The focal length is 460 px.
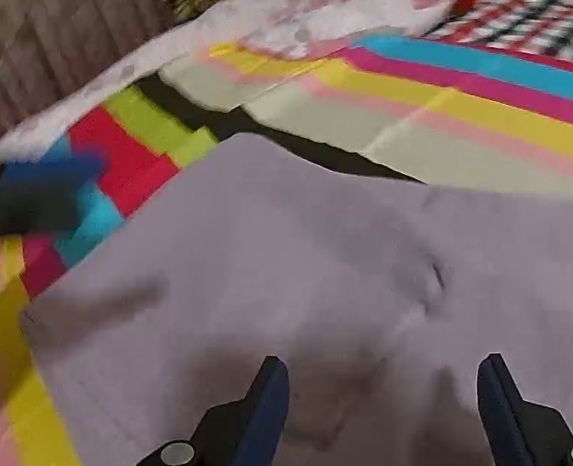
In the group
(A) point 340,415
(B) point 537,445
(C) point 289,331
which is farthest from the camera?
(C) point 289,331

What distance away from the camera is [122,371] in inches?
7.16

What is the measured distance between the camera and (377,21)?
90.6 centimetres

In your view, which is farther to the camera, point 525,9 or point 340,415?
point 525,9

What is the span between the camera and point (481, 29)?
0.929 meters

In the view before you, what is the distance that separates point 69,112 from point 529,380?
909 millimetres

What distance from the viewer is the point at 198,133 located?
0.405 m

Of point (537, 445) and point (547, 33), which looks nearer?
point (537, 445)

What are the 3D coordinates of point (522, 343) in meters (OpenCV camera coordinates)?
(0.088, 0.042, 0.154)

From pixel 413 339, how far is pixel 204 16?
4.477 ft

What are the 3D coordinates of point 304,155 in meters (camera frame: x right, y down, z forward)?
(0.011, -0.053, 0.312)

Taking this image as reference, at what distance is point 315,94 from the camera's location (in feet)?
1.369

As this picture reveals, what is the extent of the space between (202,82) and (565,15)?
37.70 inches

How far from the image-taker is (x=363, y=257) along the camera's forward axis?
0.654 feet

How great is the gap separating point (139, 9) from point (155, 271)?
210.7 centimetres

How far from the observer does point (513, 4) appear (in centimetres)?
102.0

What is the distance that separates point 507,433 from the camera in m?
0.077

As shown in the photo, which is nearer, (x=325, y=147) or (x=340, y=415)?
(x=340, y=415)

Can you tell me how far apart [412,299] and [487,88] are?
253mm

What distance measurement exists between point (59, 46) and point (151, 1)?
498mm

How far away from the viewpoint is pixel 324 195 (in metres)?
0.236

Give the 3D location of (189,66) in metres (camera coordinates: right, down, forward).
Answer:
(-0.134, -0.215, 0.566)

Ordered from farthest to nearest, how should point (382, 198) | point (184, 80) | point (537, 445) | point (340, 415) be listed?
point (184, 80)
point (382, 198)
point (340, 415)
point (537, 445)
